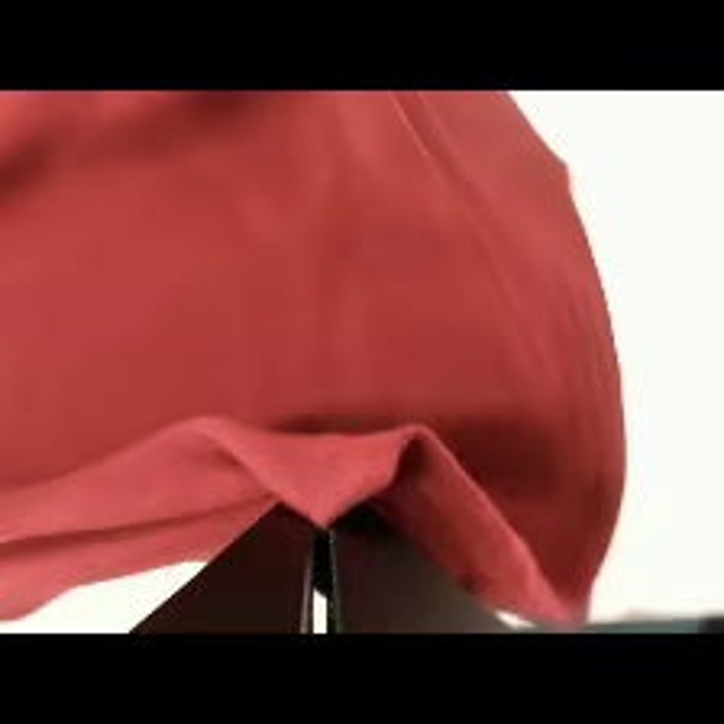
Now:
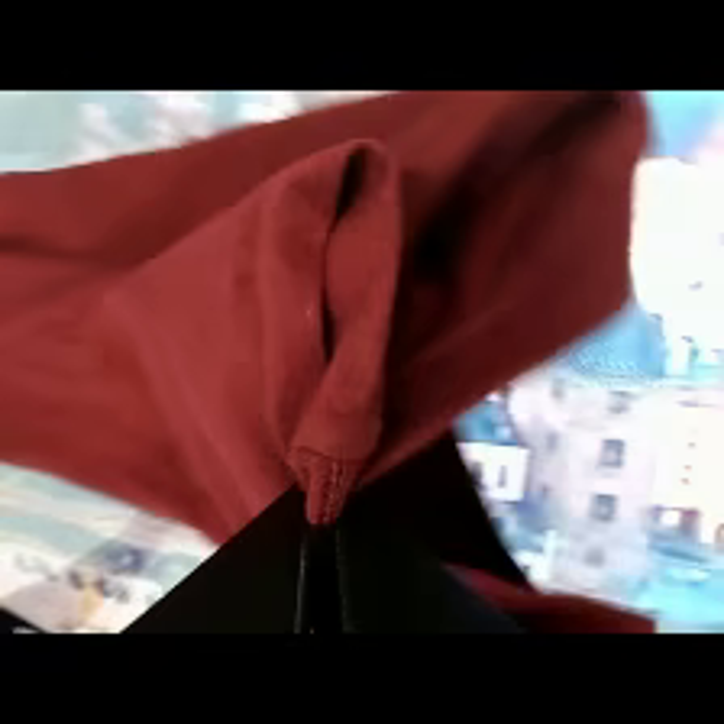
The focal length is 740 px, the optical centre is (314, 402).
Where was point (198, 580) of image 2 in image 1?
on the gripper
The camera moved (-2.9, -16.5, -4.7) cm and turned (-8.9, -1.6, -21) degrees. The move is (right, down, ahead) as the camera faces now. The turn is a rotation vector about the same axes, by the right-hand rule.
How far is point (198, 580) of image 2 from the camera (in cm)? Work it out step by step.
Match in image 1: it moves with the camera, so can't triangulate
Depth ≈ 14.7 cm
